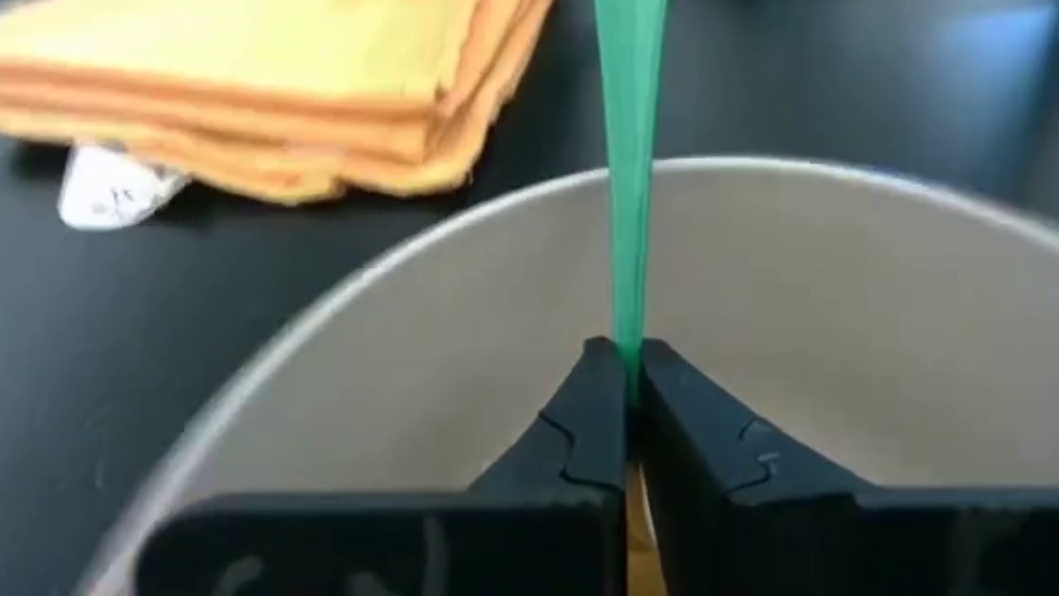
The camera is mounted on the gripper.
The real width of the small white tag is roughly 1.5 inches.
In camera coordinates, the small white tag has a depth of 8.9 inches.
